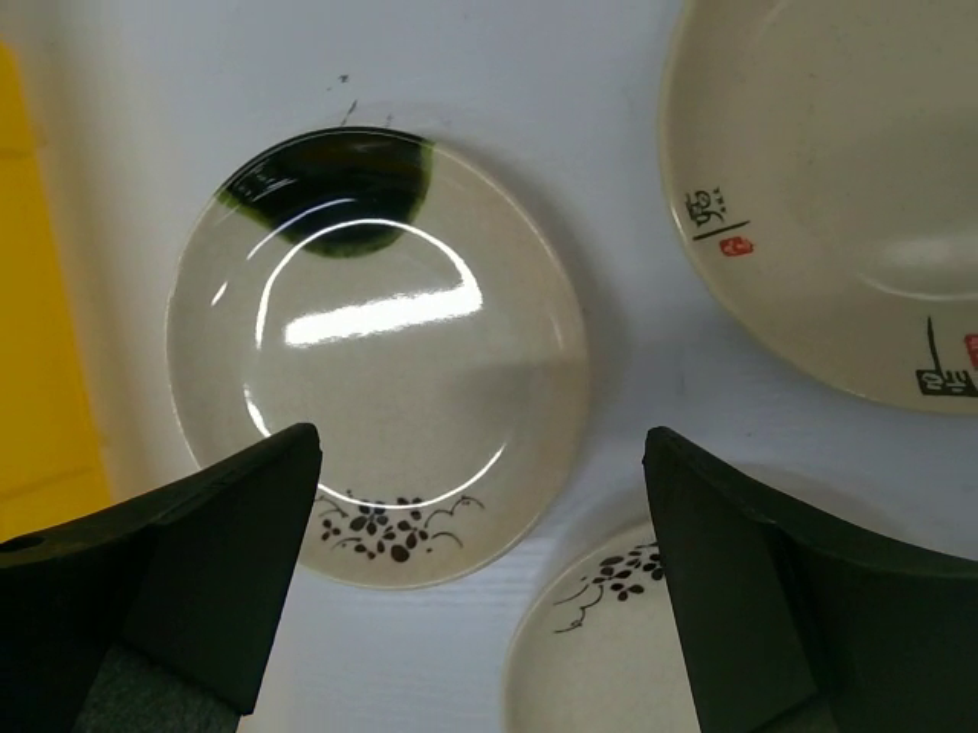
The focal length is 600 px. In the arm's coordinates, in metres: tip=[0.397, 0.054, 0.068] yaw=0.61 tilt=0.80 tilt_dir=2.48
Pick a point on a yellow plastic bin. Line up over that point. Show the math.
Yellow plastic bin: pixel (52, 477)
Going straight down, the gripper lands at: (529, 403)
Gap right in the image ≈ -0.174 m
Gap up in the image ≈ -0.033 m
Image right, in the arm's axes = (cos(yaw), sin(yaw)) = (cos(0.61), sin(0.61)) = (0.820, 0.573)
Image up, in the arm's axes = (-sin(yaw), cos(yaw)) = (-0.573, 0.820)
Move = gap right × image right + gap up × image up = -0.174 × (0.820, 0.573) + (-0.033) × (-0.573, 0.820) = (-0.124, -0.127) m
Target = tip + move = (0.397, 0.054) + (-0.124, -0.127) = (0.273, -0.073) m
Distance to move = √((-0.124)² + (-0.127)²) = 0.177 m
Lined up to begin with (within 0.02 m)? 0.177 ≥ 0.02, so no
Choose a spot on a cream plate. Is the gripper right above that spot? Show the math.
Cream plate: pixel (596, 665)
Going straight down, the gripper lands at: (529, 403)
Gap right in the image ≈ 0.024 m
Gap up in the image ≈ -0.091 m
Image right, in the arm's axes = (cos(yaw), sin(yaw)) = (cos(0.61), sin(0.61)) = (0.820, 0.573)
Image up, in the arm's axes = (-sin(yaw), cos(yaw)) = (-0.573, 0.820)
Move = gap right × image right + gap up × image up = 0.024 × (0.820, 0.573) + (-0.091) × (-0.573, 0.820) = (0.072, -0.061) m
Target = tip + move = (0.397, 0.054) + (0.072, -0.061) = (0.469, -0.007) m
Distance to move = √(0.072² + (-0.061)²) = 0.094 m
Lined up (within 0.02 m)? 0.094 ≥ 0.02, so no
